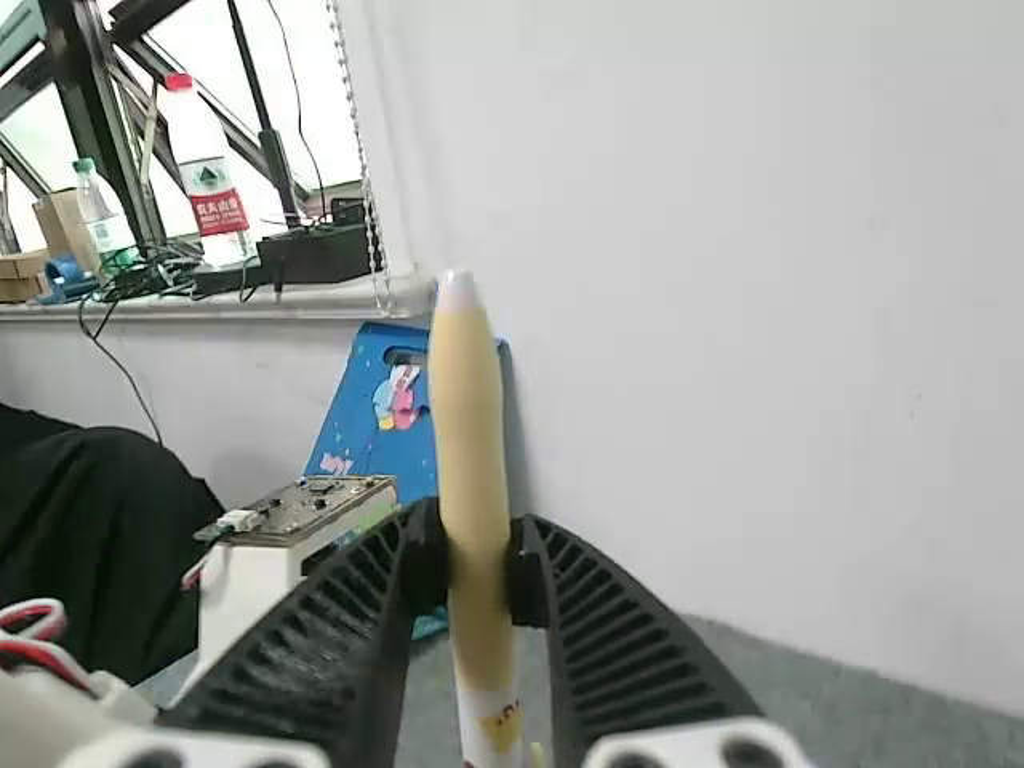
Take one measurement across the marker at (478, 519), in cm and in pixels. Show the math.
Real size ~ 1.1 cm
Edges: (444, 522), (508, 517)
Size in the image = sqrt((508 - 444)**2 + (522 - 517)**2) = 64 px
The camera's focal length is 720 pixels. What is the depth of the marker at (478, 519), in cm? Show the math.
Distance from the camera = focal length * real size / size in the image = 720 * 1.1 / 64 = 12.4 cm
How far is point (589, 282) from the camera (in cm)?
54.5
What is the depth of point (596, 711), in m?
0.08
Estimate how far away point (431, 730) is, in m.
0.49
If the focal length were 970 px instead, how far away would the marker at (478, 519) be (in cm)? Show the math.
Distance from the camera = focal length * real size / size in the image = 970 * 1.1 / 64 = 16.7 cm
